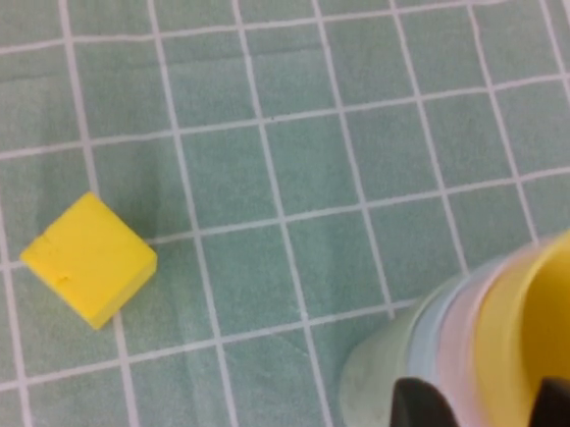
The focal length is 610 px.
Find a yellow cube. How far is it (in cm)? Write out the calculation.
Pixel: (88, 255)
Opposite edges: (54, 222), (129, 298)
Apparent size = √((129 - 54)² + (298 - 222)²) = 107 px
Real size ≈ 4.3 cm
Distance from the camera = focal length × real size / apparent size = 610 × 4.3 / 107 = 24.5 cm
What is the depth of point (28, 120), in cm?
28.7
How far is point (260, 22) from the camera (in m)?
0.32
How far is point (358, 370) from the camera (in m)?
0.25
